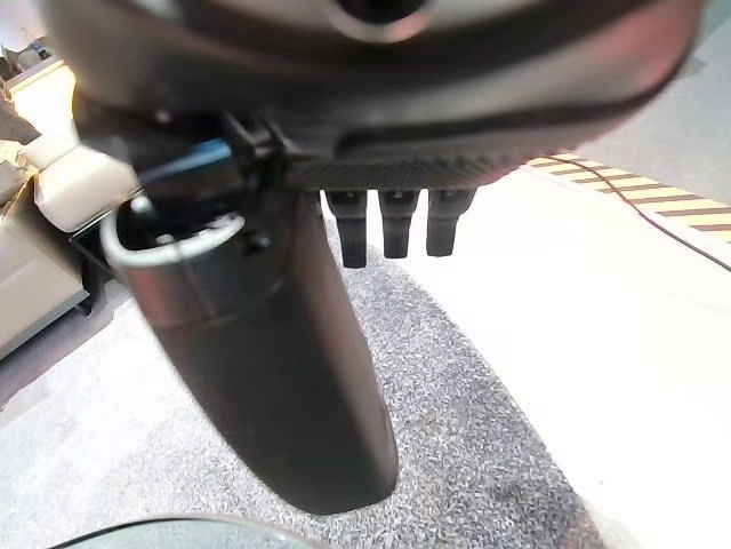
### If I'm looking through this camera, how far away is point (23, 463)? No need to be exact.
67 centimeters

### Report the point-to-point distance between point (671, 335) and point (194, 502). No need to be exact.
67 centimeters

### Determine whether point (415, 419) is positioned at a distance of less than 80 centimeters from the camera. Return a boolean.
true

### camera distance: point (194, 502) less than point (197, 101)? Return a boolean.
false

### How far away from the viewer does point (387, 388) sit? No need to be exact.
51 centimeters

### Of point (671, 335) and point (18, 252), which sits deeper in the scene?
point (18, 252)

